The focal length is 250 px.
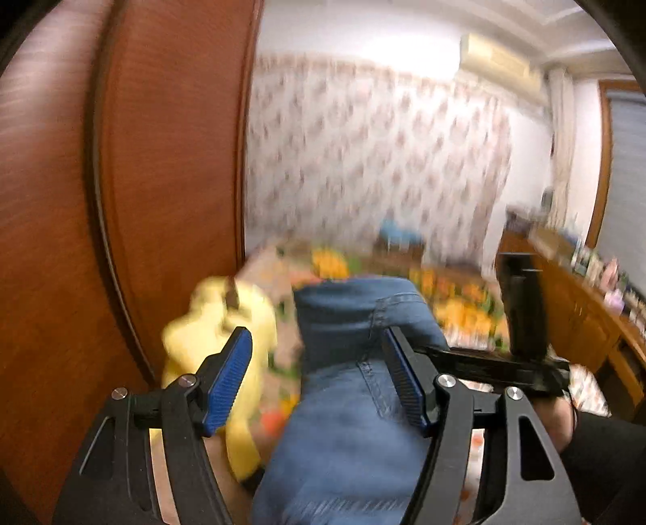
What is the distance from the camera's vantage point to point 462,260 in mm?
1884

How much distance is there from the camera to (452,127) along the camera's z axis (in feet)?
4.866

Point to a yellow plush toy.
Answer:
[226,331]

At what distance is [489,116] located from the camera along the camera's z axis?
1.360 meters

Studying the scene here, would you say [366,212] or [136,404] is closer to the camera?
[136,404]

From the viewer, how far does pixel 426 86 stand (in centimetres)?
137.6

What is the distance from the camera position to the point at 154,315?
0.552 m

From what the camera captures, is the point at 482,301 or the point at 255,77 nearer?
the point at 482,301

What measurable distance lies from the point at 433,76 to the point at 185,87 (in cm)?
181.3

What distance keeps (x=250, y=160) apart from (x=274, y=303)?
1432 millimetres

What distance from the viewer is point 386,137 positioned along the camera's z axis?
1618 mm

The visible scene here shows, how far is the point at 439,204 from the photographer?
5.805 ft

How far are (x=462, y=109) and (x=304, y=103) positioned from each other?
1.236 metres

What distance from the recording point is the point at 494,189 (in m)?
1.596

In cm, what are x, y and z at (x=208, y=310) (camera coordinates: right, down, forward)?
(-22.3, 8.2, 47.9)

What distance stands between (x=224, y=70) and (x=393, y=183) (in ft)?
4.805

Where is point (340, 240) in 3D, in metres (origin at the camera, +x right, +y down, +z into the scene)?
(0.185, -0.244, 1.993)

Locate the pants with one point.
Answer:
(355,388)

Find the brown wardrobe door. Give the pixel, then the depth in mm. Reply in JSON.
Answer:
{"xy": [141, 182], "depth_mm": 435}

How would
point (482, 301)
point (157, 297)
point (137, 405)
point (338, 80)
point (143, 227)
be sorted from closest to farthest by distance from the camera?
point (137, 405), point (143, 227), point (157, 297), point (482, 301), point (338, 80)

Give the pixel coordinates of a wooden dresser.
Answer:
[581, 307]
